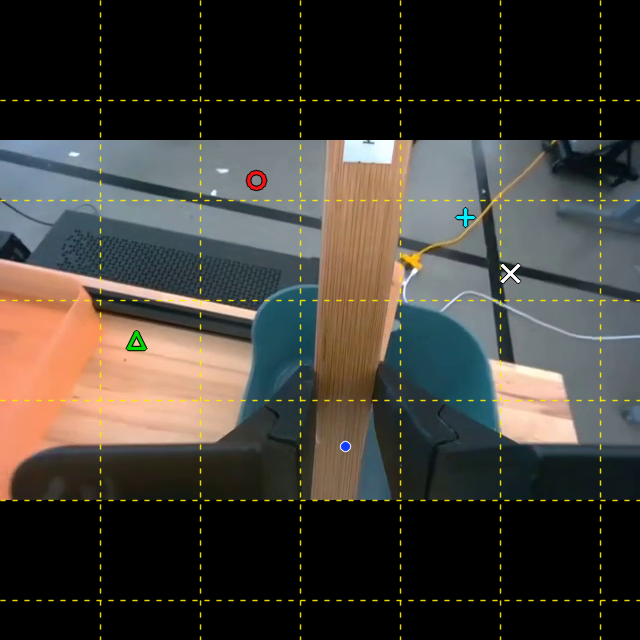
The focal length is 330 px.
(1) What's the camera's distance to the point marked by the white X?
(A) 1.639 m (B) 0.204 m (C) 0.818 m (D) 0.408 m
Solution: (A)
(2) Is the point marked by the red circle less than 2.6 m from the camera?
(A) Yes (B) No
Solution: (A)
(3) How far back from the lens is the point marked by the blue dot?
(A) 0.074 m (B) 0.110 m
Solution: (B)
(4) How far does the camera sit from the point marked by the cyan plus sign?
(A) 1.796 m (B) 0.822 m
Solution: (A)
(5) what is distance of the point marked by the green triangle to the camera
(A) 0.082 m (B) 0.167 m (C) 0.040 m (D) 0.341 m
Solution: (D)
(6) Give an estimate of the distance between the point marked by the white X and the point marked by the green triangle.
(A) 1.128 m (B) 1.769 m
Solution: (B)
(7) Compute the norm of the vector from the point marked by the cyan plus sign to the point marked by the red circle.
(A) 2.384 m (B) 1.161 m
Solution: (B)
